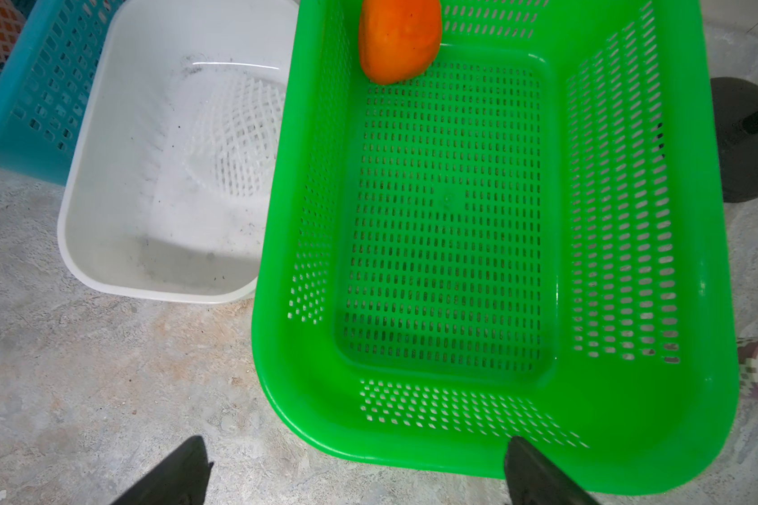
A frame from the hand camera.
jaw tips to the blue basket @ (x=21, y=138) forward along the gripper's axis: 15.9 cm
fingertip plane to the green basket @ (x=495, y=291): 17.1 cm
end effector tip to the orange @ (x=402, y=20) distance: 28.4 cm
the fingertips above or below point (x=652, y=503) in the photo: above
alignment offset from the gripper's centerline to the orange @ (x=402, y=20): right by 3.8 cm and up by 15.1 cm
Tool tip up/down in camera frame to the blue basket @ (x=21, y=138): up
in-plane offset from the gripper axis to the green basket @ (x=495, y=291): right by 12.4 cm and down by 4.2 cm
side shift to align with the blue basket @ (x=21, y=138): left by 22.7 cm
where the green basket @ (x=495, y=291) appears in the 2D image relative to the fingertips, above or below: above
